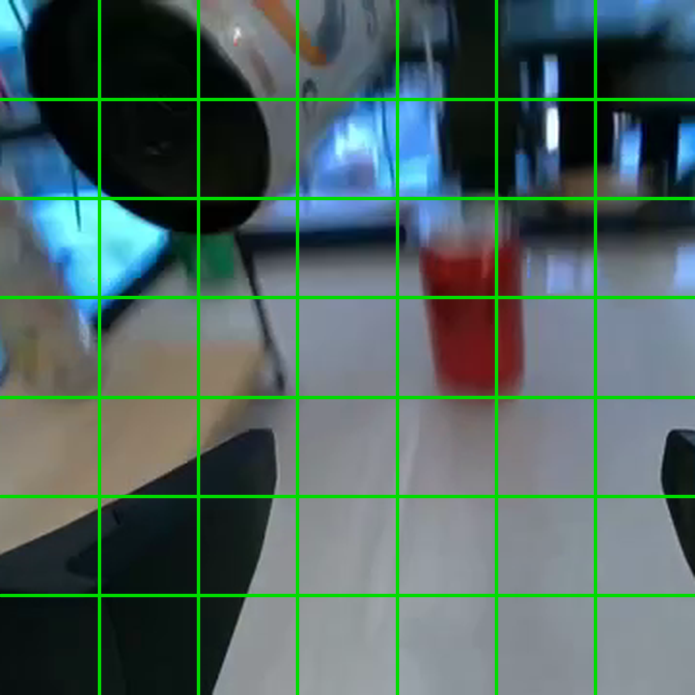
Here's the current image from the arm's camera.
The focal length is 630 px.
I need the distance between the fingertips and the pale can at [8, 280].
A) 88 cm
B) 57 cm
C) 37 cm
C)

